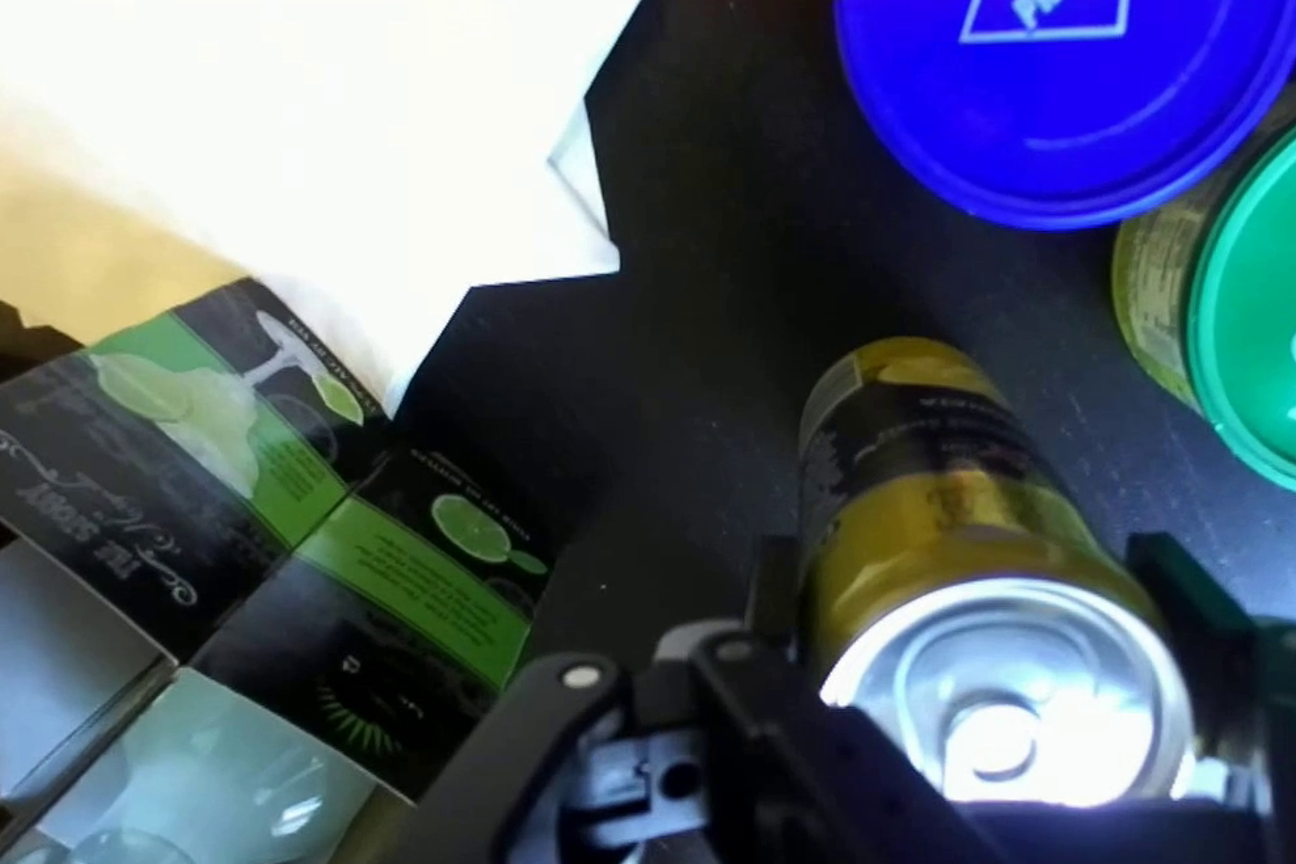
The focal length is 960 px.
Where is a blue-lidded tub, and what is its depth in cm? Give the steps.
Location: (1086, 105)
Edges: (865, 116), (1262, 116)
Size in pixels = 1262 − 865 = 397 px
Real size ≈ 7.4 cm
Distance = focal length × real size ÷ size in pixels = 960 × 7.4 ÷ 397 = 17.9 cm
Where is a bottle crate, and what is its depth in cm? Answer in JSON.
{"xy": [405, 564], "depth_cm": 23.0}
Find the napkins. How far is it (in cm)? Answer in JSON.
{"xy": [338, 146], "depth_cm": 23.9}
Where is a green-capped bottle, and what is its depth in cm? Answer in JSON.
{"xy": [220, 761], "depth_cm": 17.3}
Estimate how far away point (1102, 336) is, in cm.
26.2
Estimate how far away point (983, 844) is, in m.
0.079
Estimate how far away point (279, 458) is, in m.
0.218
